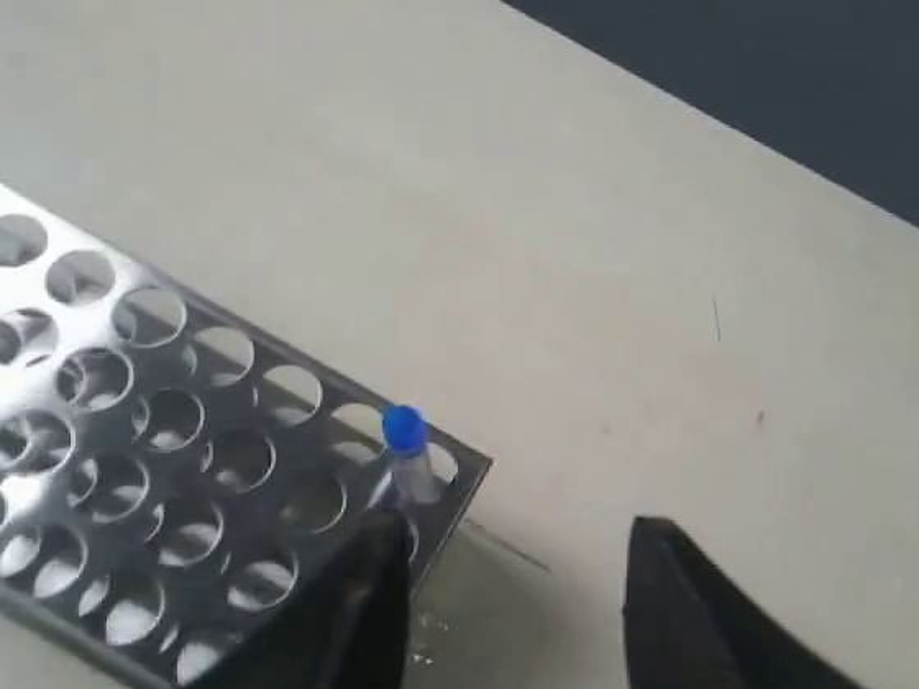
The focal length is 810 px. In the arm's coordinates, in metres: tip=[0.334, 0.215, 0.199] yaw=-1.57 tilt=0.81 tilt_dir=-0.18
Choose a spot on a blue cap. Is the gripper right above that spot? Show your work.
Blue cap: at (402, 422)
Spot straight below the gripper: (400, 676)
Offset right in the picture ≈ -0.013 m
Offset up in the picture ≈ 0.060 m
Picture right, in the arm's axes = (cos(yaw), sin(yaw)) = (cos(-1.57), sin(-1.57)) = (0.001, -1.000)
Picture up, in the arm's axes = (-sin(yaw), cos(yaw)) = (1.000, 0.001)
Move = offset right × picture right + offset up × picture up = -0.013 × (0.001, -1.000) + 0.060 × (1.000, 0.001) = (0.060, 0.013) m
New position = tip + move = (0.334, 0.215) + (0.060, 0.013) = (0.394, 0.228) m
Distance to move = √(0.060² + 0.013²) = 0.061 m
Lined up (within 0.02 m)? 0.061 ≥ 0.02, so no
